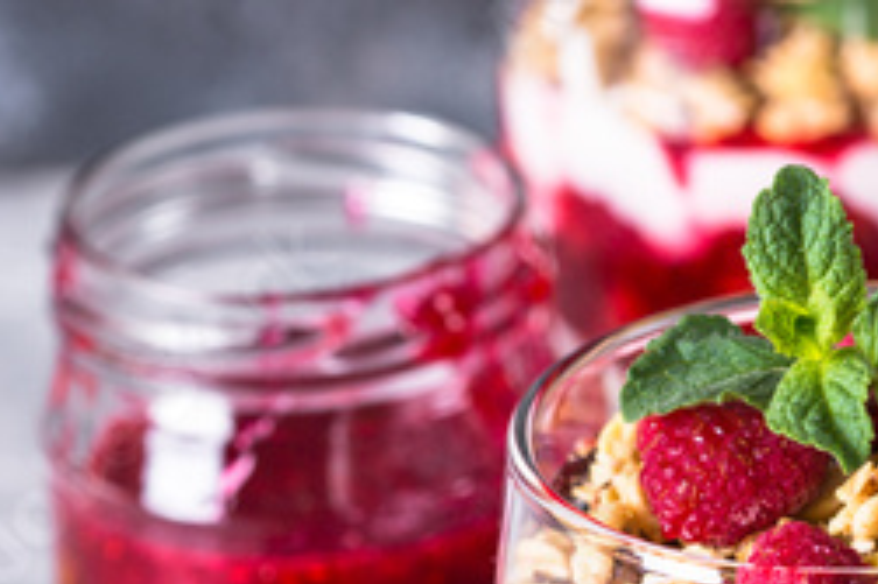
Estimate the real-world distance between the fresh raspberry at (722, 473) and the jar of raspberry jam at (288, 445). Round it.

12 centimetres.

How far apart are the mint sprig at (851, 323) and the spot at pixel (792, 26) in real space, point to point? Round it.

13 centimetres.

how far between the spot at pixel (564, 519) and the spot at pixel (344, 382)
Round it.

10 centimetres.

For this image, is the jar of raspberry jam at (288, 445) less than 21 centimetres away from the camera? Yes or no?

No.

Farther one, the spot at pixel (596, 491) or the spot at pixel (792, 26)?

The spot at pixel (792, 26).

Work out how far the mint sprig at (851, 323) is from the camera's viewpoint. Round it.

38 centimetres.

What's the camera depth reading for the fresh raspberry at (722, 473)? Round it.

37 centimetres.

